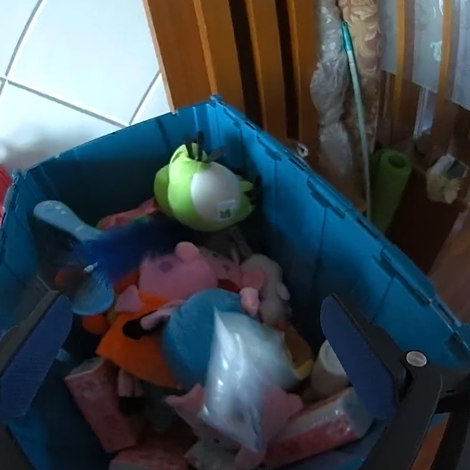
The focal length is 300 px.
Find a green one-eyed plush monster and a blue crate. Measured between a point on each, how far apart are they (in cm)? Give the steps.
Green one-eyed plush monster: pixel (196, 190), depth: about 39.7 cm
Blue crate: pixel (326, 250), depth: about 31.1 cm
Difference across the image: about 16.0 cm
Depth difference = 39.7 - 31.1 = 8.6 cm
Straight-line distance = sqrt(difference across the image^2 + depth difference^2) = sqrt(16.0^2 + 8.6^2) = 18.2 cm
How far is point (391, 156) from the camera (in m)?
1.083
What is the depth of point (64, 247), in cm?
51.8
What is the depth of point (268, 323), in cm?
39.2
